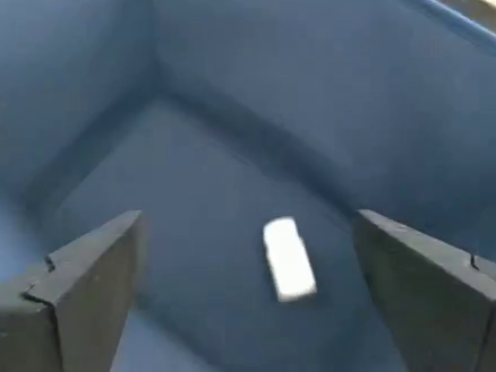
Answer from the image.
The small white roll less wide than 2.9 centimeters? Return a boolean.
false
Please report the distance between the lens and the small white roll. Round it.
approximately 39 centimeters
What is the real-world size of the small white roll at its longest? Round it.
approximately 9 centimeters
